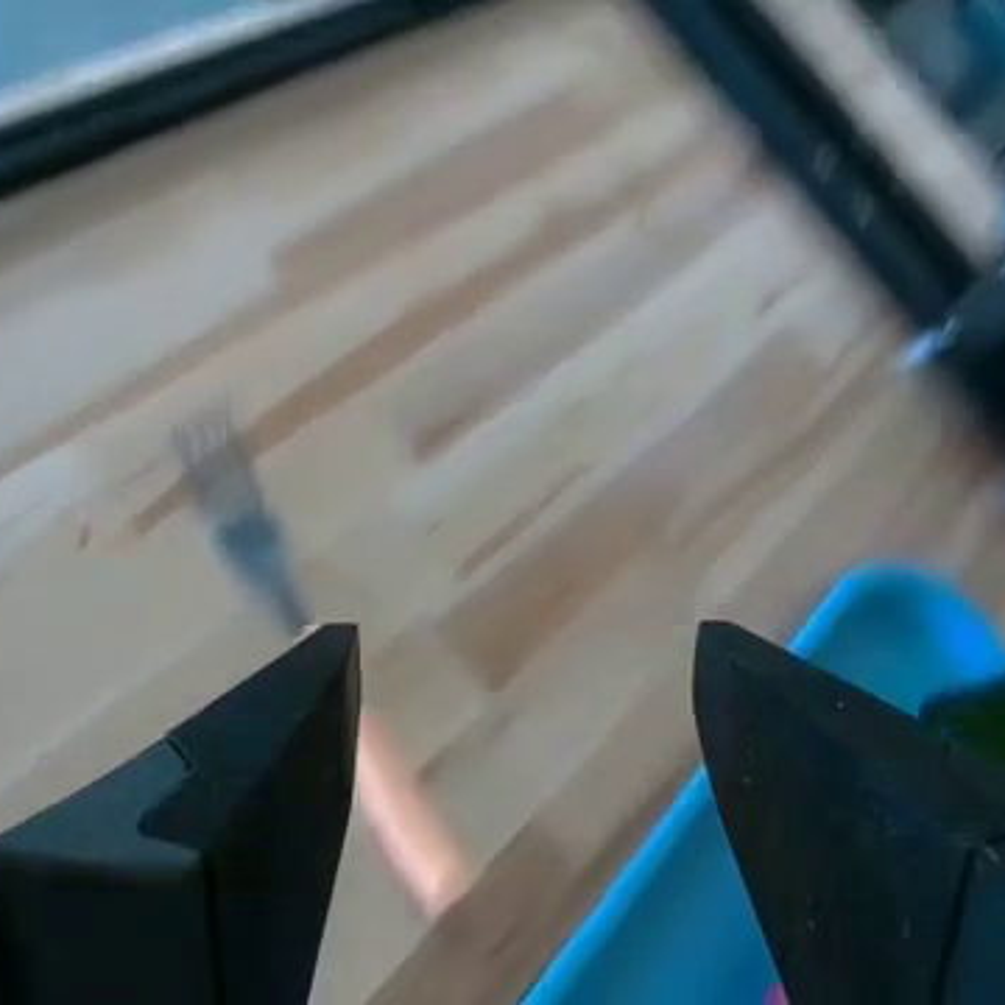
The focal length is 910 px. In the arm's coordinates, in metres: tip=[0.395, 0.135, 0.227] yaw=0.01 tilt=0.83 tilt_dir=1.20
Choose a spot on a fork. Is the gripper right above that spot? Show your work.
Fork: pixel (210, 442)
Going straight down, the gripper lands at: (232, 819)
Offset right in the image ≈ -0.022 m
Offset up in the image ≈ 0.140 m
Image right, in the arm's axes = (cos(yaw), sin(yaw)) = (cos(0.01), sin(0.01)) = (1.000, 0.010)
Image up, in the arm's axes = (-sin(yaw), cos(yaw)) = (-0.010, 1.000)
Move = offset right · image right + offset up · image up = -0.022 · (1.000, 0.010) + 0.140 · (-0.010, 1.000) = (-0.023, 0.140) m
Goal = tip + move = (0.395, 0.135) + (-0.023, 0.140) = (0.372, 0.275) m
Distance to move = √((-0.023)² + 0.140²) = 0.142 m
Lined up (within 0.02 m)? 0.142 ≥ 0.02, so no
